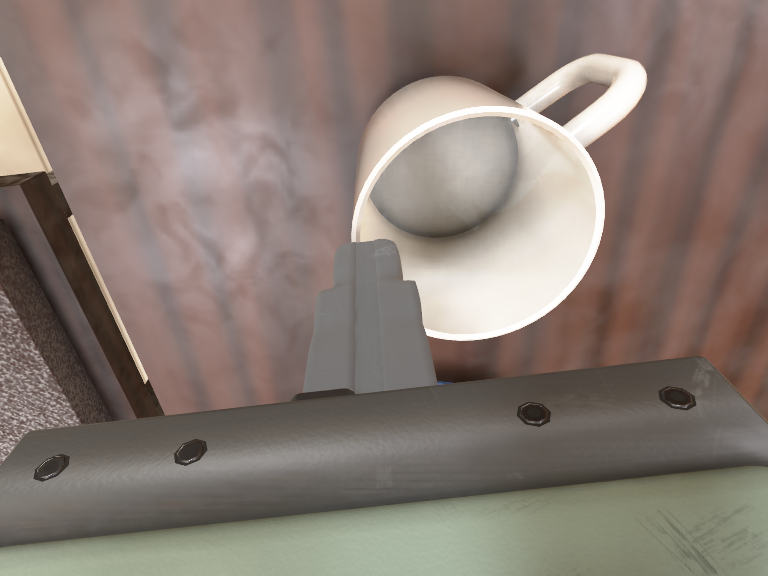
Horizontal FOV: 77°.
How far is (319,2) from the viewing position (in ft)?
0.706

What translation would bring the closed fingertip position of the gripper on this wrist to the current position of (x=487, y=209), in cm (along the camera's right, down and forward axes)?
(6.1, -3.5, 9.9)

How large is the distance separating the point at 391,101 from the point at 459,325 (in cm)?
10.5

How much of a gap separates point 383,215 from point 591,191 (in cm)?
11.8

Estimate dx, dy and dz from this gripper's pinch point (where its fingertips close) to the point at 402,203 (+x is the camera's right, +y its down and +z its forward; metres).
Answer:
(0.015, -0.038, 0.095)

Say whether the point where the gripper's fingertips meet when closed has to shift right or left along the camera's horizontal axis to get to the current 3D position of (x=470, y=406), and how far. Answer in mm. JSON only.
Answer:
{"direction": "right", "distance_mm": 18}

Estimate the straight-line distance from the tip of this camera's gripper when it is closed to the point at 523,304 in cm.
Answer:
7.3

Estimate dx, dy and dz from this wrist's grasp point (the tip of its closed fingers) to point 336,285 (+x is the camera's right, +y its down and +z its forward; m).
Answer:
(-0.008, 0.006, -0.029)

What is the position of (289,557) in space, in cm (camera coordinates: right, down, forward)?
(-1.1, 3.1, 5.5)

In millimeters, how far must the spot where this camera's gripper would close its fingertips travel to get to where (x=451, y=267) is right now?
86

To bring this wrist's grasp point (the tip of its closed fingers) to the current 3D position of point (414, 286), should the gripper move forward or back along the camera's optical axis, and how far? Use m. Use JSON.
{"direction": "back", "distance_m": 0.034}

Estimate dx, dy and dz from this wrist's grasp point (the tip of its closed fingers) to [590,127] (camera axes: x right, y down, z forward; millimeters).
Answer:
(76, -48, 2)

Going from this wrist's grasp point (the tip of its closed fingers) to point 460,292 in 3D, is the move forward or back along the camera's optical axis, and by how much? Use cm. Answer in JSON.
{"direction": "forward", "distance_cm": 5.7}

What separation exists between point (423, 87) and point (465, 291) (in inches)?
3.57

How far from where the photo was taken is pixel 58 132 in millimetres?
238

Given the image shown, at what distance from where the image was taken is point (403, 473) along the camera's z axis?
6.4cm

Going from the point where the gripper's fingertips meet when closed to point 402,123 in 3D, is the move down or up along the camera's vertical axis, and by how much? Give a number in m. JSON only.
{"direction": "up", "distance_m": 0.050}

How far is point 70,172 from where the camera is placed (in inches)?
9.75

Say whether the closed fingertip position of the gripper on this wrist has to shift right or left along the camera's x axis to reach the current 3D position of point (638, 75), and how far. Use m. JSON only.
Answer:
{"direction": "right", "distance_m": 0.091}

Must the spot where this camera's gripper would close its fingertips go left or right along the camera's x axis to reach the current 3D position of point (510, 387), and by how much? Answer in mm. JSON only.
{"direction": "right", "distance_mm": 25}
